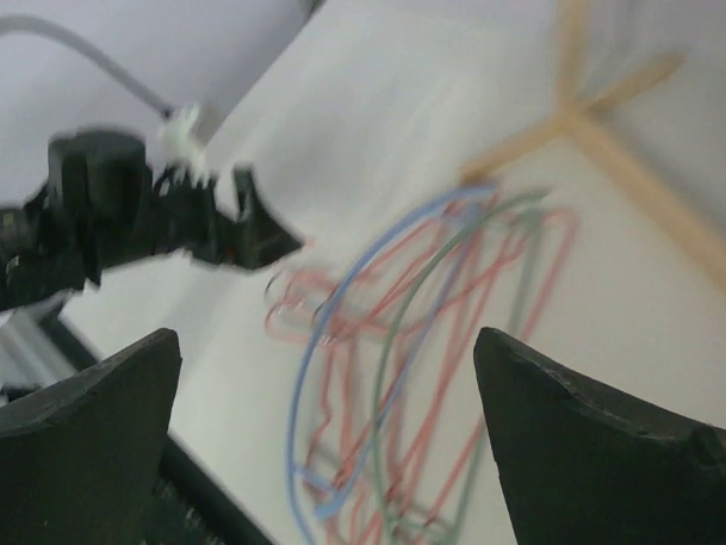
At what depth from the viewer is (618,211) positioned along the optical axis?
1.813ft

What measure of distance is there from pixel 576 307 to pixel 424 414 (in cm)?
18.4

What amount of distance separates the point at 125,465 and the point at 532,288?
1.617 feet

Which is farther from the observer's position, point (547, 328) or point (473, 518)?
point (547, 328)

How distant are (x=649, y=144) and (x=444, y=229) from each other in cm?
23.7

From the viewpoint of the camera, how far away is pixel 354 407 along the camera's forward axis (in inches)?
21.32

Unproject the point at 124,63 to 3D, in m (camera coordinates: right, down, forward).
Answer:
(-0.352, -0.308, 0.738)

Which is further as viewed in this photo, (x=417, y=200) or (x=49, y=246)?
(x=417, y=200)

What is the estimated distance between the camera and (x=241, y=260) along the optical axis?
49.8 cm

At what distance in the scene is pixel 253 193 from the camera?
18.77 inches

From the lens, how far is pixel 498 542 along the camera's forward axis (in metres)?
0.450

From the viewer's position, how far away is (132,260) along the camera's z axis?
0.440m

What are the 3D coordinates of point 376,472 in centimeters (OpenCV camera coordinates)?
(1.2, 19.7, 50.5)

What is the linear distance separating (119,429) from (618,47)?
0.725m

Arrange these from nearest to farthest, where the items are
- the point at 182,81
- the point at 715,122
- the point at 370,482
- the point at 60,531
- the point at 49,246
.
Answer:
1. the point at 60,531
2. the point at 49,246
3. the point at 370,482
4. the point at 715,122
5. the point at 182,81

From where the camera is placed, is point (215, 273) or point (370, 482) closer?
point (370, 482)

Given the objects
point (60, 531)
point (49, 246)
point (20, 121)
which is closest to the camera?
point (60, 531)

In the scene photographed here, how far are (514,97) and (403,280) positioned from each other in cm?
28.3

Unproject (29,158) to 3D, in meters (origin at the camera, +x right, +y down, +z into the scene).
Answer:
(-0.467, -0.160, 0.690)

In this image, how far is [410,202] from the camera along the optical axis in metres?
0.638

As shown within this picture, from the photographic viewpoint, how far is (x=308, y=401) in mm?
560

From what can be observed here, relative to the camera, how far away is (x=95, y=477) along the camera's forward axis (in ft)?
0.298

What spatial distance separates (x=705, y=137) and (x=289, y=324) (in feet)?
1.628
